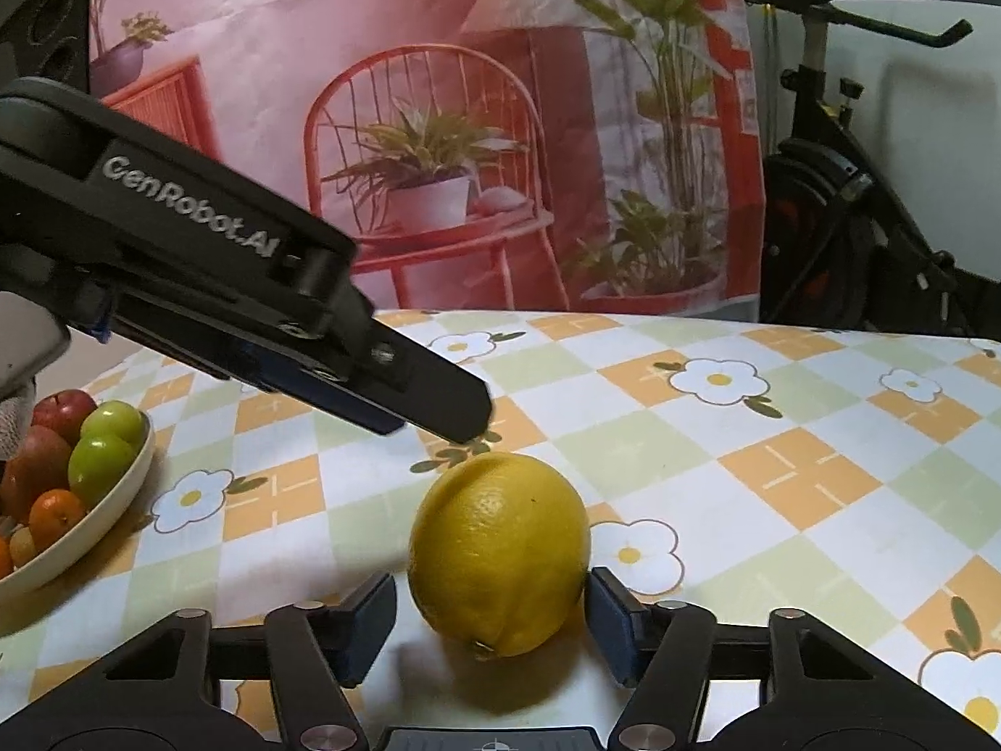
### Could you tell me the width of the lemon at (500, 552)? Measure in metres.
About 0.05 metres

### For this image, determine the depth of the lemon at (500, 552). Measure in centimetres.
About 13 centimetres

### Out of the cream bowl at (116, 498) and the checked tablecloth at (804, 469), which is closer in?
The checked tablecloth

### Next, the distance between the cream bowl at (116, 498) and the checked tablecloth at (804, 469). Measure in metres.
About 0.34 metres

